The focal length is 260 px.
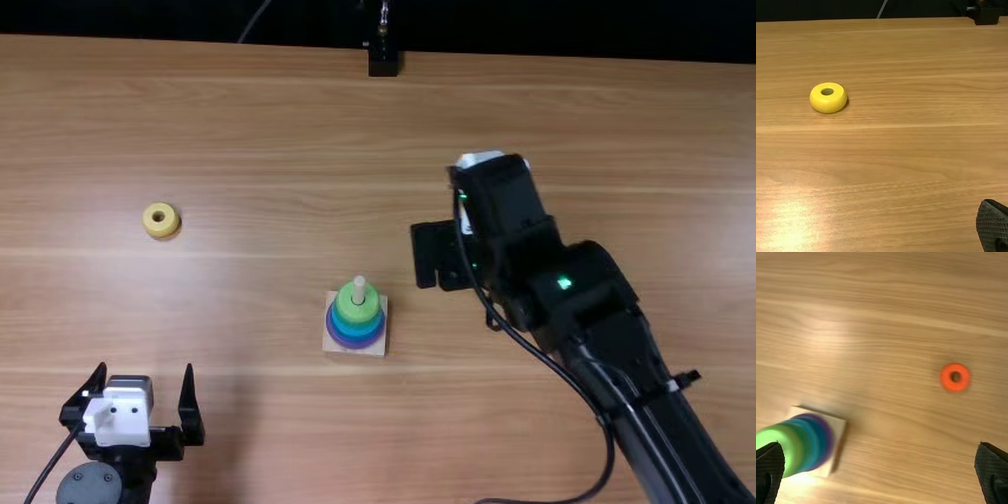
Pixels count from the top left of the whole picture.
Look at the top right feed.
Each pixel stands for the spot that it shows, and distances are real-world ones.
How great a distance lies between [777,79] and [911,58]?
221 mm

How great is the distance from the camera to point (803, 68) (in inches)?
16.05

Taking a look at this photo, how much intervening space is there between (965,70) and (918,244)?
0.29 metres

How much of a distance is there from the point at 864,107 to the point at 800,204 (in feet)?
0.51

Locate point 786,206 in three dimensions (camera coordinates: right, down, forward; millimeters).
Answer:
(-87, 74, 227)

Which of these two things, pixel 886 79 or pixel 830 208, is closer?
pixel 830 208

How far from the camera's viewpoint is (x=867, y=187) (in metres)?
0.25

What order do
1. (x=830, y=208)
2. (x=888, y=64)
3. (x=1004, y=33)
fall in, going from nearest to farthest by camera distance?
1. (x=830, y=208)
2. (x=888, y=64)
3. (x=1004, y=33)

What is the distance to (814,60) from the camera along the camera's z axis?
42.7cm

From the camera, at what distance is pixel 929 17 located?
585 millimetres

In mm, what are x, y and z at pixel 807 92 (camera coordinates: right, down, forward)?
(-107, -48, 360)

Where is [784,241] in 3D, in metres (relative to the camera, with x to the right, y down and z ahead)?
(-0.080, 0.095, 0.204)

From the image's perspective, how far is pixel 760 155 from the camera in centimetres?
27.0

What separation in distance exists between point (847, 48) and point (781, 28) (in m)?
0.17

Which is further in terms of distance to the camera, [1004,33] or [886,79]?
[1004,33]

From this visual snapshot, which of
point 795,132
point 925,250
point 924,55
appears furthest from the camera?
point 924,55

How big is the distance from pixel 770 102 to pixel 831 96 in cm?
9.0

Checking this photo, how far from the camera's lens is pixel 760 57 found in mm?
429

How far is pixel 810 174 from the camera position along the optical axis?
256 mm

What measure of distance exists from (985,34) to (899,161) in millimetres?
378

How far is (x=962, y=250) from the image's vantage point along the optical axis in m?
0.21

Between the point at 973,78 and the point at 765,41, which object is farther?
the point at 765,41

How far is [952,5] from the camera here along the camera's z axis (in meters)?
0.61
